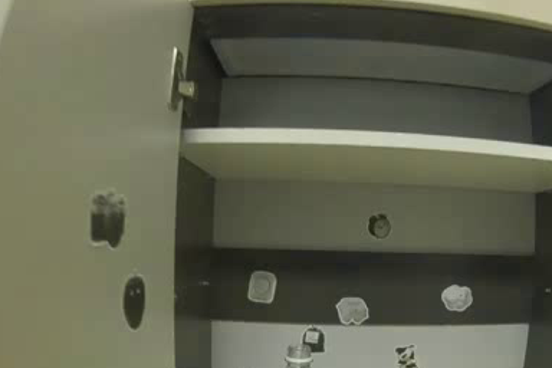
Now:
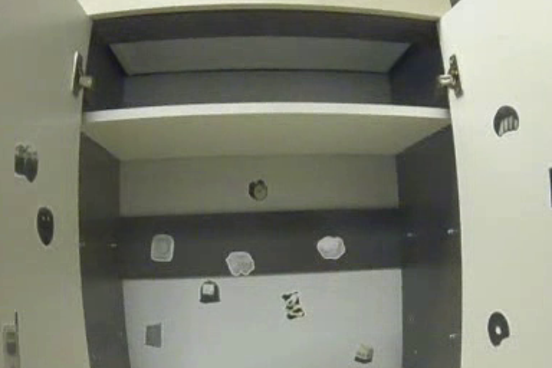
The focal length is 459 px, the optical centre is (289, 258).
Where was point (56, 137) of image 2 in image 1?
[149, 158]
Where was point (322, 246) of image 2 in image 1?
[447, 296]
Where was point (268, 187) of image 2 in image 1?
[390, 223]
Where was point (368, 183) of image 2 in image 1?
[503, 224]
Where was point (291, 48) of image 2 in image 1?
[432, 58]
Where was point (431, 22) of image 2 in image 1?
out of view
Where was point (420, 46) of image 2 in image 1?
out of view
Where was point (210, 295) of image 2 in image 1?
[313, 344]
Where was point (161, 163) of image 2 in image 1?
[265, 185]
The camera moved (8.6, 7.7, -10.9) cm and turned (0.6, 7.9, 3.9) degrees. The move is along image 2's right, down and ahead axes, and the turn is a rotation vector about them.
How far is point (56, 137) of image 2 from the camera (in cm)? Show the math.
Same point in image 1: (149, 158)
Lens distortion: too large to triangulate
Depth ~ 40.4 cm
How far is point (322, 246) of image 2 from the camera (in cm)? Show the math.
Same point in image 1: (447, 296)
Lens distortion: too large to triangulate
Depth ~ 76.4 cm
